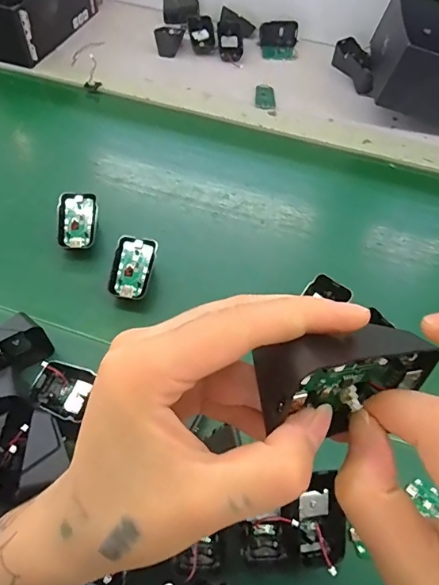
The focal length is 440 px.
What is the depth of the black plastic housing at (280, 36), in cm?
78.9
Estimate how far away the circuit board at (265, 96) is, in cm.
69.7
